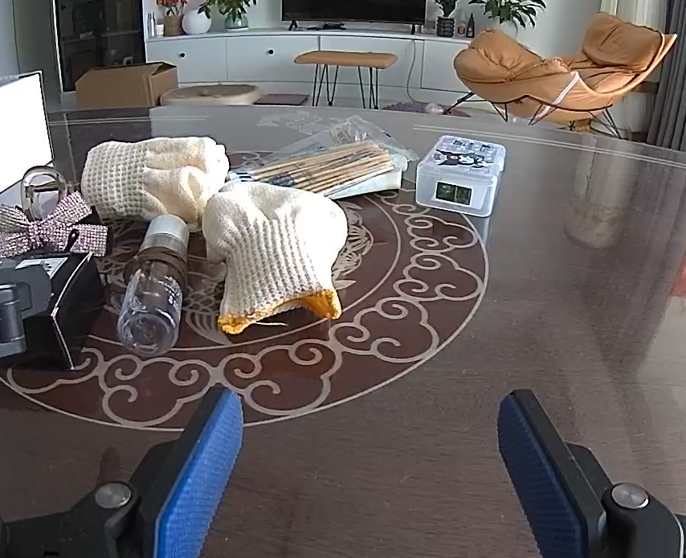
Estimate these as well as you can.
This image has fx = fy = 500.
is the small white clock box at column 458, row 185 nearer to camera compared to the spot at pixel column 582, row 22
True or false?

True.

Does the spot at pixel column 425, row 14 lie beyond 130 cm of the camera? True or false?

True.

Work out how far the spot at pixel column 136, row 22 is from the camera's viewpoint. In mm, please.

I'd say 2858 mm.

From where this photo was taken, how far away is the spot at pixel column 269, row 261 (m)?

Approximately 0.235 m.

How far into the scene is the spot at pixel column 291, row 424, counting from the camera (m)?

The camera is 0.193 m from the spot at pixel column 291, row 424.

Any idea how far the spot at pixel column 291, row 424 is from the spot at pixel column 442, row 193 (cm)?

Roughly 22.3 cm in a straight line.

